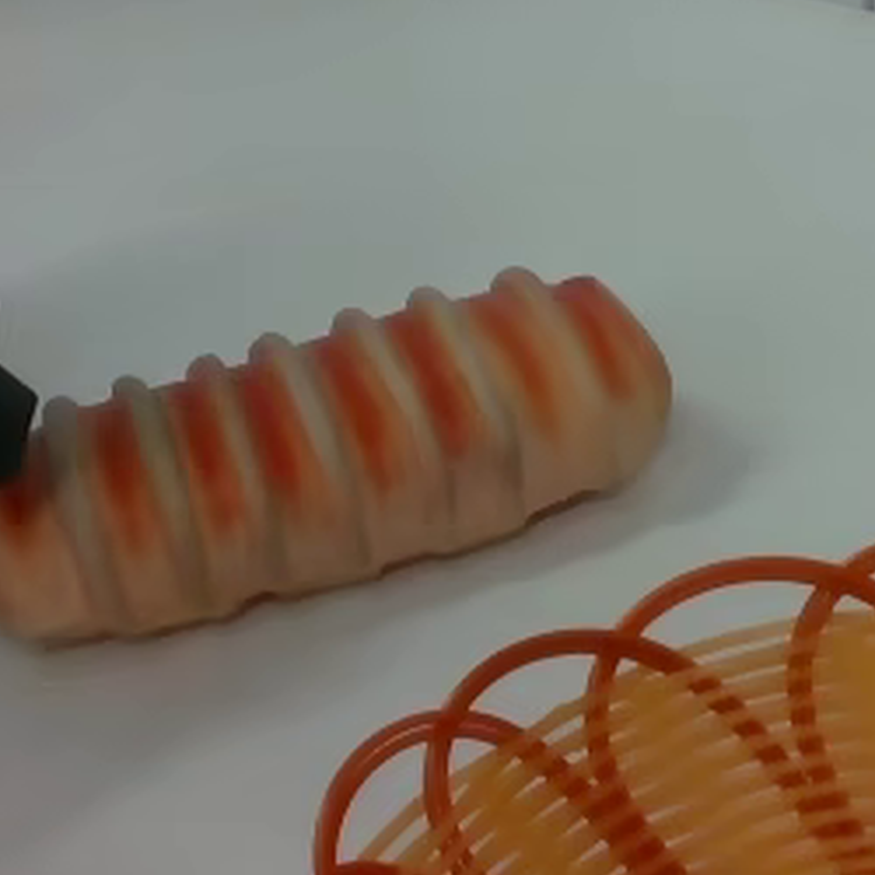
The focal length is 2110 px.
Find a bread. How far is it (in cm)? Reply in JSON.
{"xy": [320, 456], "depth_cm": 41.2}
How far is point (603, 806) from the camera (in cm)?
31.8
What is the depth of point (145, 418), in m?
0.415
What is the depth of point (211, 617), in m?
0.426
